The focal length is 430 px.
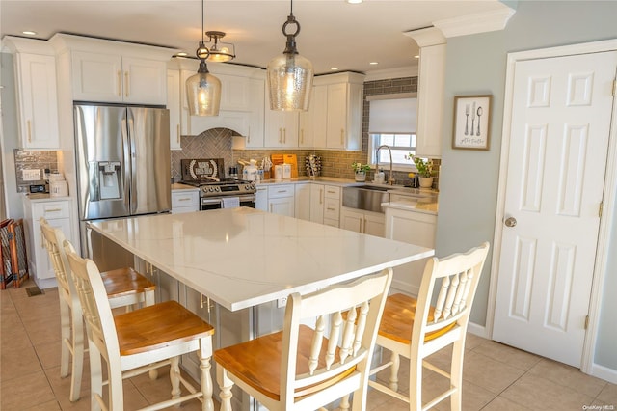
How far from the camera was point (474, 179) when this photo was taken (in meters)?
3.33

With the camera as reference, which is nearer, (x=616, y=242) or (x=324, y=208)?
(x=616, y=242)

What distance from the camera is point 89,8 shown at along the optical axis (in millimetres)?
3121

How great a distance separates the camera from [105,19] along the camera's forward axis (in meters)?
3.42

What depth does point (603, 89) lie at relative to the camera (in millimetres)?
2666

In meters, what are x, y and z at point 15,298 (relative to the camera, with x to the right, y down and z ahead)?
(-2.72, 0.87, 4.04)

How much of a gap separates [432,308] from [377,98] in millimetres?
3970

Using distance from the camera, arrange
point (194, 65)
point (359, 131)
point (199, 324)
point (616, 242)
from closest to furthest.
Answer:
point (199, 324) < point (616, 242) < point (194, 65) < point (359, 131)

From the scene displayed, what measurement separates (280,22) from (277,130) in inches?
109

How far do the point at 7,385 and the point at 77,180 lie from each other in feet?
6.54

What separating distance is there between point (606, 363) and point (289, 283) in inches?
92.5

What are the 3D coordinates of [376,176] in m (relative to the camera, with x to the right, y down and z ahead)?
(0.90, -0.39, 5.79)

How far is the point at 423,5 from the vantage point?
9.68 ft

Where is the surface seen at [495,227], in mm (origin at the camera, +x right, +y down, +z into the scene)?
(1394, 162, 3248)

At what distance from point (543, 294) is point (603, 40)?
65.9 inches

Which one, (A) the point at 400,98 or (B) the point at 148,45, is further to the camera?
(A) the point at 400,98

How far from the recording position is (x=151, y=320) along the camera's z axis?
2.07 m

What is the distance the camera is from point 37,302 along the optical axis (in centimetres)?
395

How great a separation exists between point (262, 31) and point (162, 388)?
2.84 m

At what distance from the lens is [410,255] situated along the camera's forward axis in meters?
2.22

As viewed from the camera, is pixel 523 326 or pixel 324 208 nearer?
pixel 523 326

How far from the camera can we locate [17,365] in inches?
113

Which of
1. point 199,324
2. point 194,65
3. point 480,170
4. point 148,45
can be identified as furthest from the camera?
point 194,65
